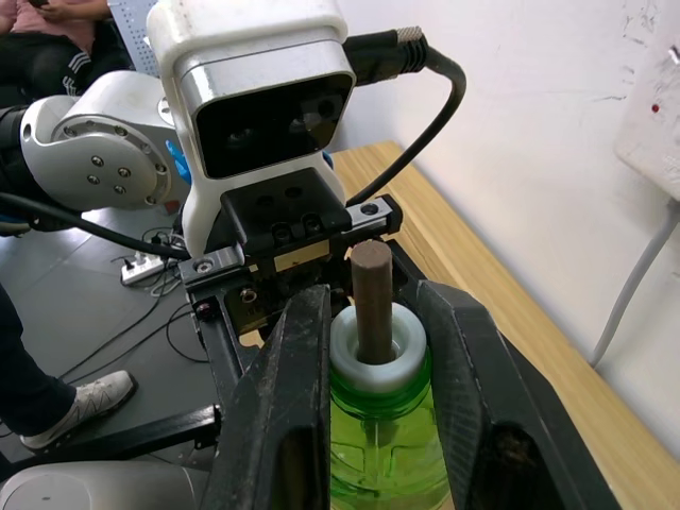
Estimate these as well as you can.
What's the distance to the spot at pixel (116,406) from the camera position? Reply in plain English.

The estimated depth of the spot at pixel (116,406) from the camera is 110 centimeters.

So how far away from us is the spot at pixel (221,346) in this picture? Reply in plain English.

The spot at pixel (221,346) sits 12 centimeters from the camera.

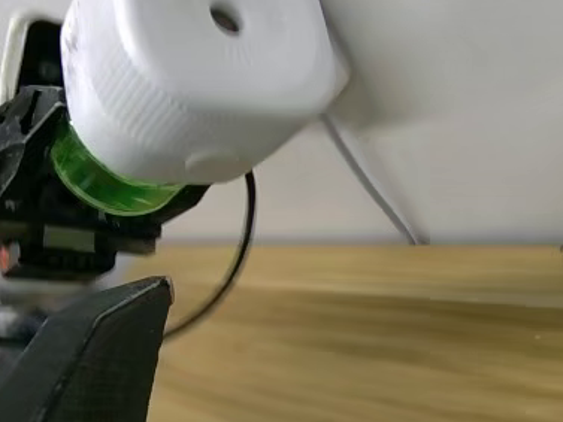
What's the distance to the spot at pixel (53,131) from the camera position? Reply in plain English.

The estimated depth of the spot at pixel (53,131) from the camera is 18 centimeters.

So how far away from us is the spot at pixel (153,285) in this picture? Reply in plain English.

The spot at pixel (153,285) sits 9 centimeters from the camera.

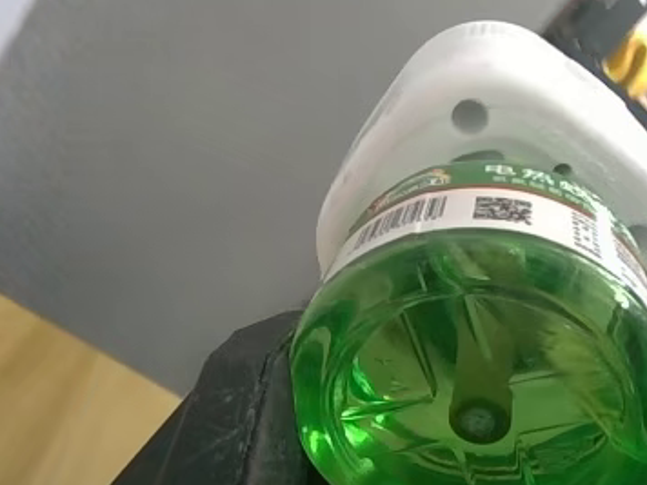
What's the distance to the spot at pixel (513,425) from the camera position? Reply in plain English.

The estimated depth of the spot at pixel (513,425) from the camera is 8 centimeters.

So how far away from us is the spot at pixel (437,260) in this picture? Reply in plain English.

The spot at pixel (437,260) sits 8 centimeters from the camera.

